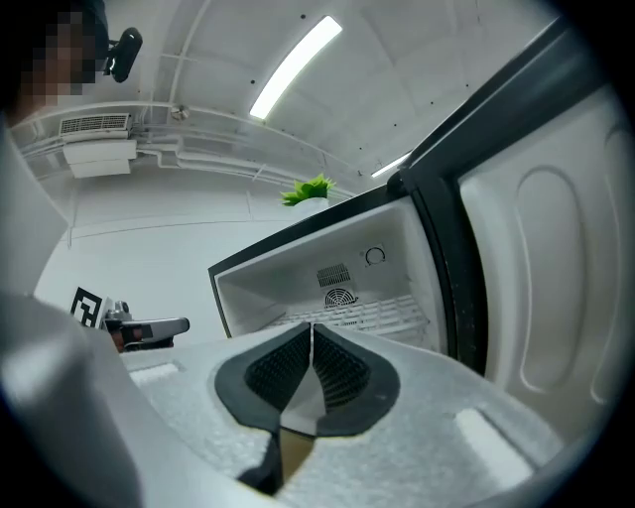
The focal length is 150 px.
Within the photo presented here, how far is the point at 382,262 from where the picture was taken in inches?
13.18

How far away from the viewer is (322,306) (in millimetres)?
419

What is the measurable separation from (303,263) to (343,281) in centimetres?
12.4

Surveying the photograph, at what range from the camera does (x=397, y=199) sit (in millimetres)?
150

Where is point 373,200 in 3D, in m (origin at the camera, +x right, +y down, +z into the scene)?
(0.062, -0.060, 0.159)

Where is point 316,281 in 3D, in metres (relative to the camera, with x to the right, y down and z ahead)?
(-0.008, 0.079, 0.417)

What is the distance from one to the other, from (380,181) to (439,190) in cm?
471.7

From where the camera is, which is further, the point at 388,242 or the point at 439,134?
the point at 388,242

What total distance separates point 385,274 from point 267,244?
0.269 m

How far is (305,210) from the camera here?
354 mm

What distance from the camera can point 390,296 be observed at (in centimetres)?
33.5

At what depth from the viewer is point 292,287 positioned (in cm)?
44.8

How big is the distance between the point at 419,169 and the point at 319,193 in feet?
0.893

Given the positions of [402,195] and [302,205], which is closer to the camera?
[402,195]

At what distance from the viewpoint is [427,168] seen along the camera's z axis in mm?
96

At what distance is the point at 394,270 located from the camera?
0.326m

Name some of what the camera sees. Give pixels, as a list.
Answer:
- door liner (541, 259)
- shelf (373, 312)

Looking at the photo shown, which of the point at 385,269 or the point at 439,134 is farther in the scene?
the point at 385,269
